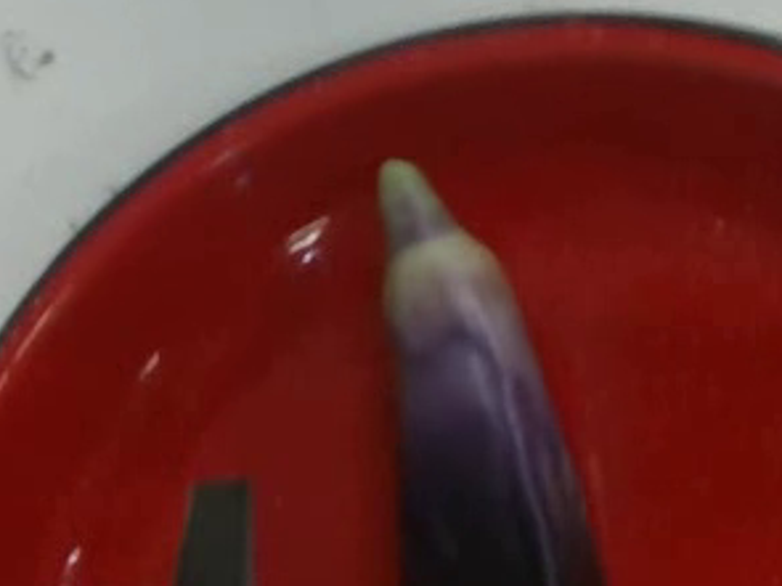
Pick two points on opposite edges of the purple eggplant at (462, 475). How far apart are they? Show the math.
Actual size ≈ 2.9 cm
Endpoints: (398, 488), (567, 455)
Size in pixels = √((567 − 398)² + (488 − 455)²) = 172 px
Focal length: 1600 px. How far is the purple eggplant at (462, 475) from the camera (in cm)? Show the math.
Distance from the camera = focal length × actual size / size in pixels = 1600 × 2.9 / 172 = 27.0 cm
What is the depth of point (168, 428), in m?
0.32
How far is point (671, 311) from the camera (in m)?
0.29
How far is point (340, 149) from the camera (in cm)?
30.2
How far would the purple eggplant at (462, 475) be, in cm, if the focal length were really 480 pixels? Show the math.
Distance from the camera = focal length × actual size / size in pixels = 480 × 2.9 / 172 = 8.1 cm
